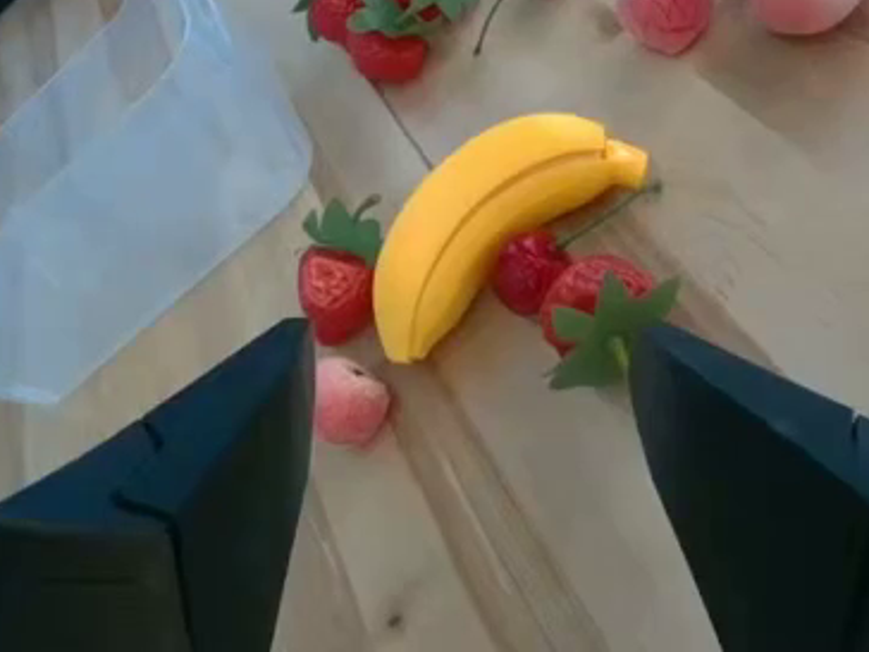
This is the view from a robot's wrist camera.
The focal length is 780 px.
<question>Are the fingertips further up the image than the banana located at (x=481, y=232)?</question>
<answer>No.</answer>
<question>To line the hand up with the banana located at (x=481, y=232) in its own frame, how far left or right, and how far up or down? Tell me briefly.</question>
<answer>Move 0.3 in right and 1.1 in down.</answer>
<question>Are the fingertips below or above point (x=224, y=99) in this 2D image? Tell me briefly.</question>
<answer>The fingertips appear below point (x=224, y=99) in the 2D image.</answer>
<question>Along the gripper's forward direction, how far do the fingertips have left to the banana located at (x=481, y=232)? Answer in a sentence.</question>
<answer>In the gripper's forward direction, the gap from the tips to the banana located at (x=481, y=232) measures 4.7 in.</answer>
